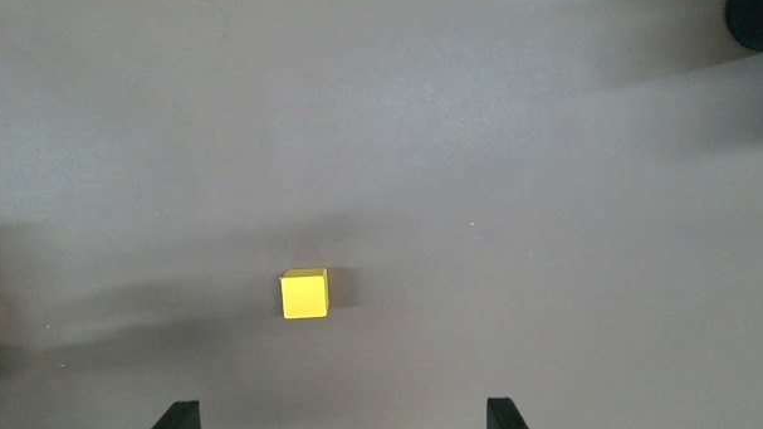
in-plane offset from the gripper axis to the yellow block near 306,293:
6.7 cm left / 5.8 cm down
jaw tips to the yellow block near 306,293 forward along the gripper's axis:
39.4 cm
